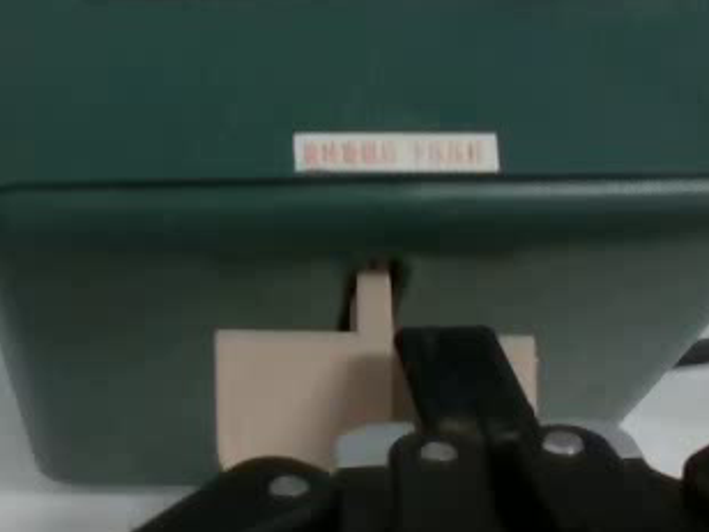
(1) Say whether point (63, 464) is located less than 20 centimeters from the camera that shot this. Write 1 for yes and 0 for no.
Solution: 0
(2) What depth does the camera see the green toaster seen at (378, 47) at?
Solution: 21.7 centimeters
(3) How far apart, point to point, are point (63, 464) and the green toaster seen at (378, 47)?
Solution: 14.4 centimeters
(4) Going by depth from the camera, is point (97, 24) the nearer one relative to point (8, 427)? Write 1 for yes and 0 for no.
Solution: 1
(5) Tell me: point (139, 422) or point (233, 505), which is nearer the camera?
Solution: point (233, 505)
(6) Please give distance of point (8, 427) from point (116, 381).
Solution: 10.6 centimeters
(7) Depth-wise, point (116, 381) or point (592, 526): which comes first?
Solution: point (592, 526)
